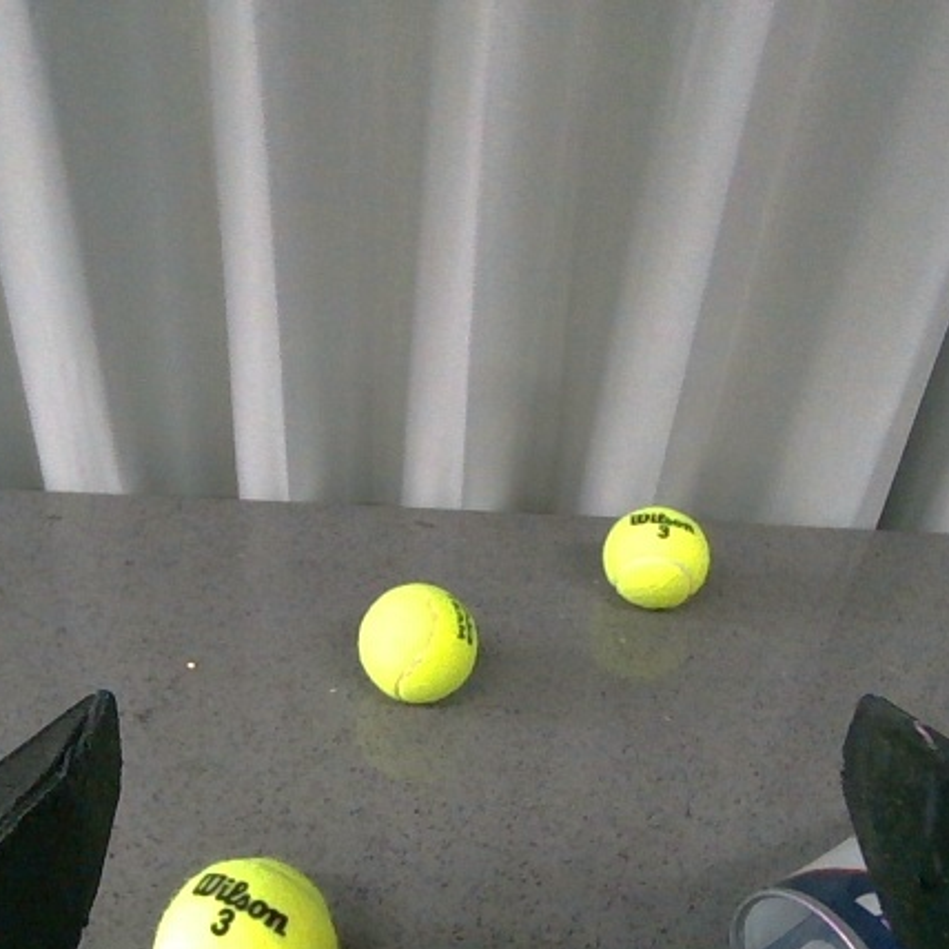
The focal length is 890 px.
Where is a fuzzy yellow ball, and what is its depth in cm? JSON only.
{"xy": [657, 548], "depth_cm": 57.3}
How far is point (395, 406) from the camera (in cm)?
67.9
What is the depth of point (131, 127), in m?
0.575
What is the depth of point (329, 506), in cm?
70.5
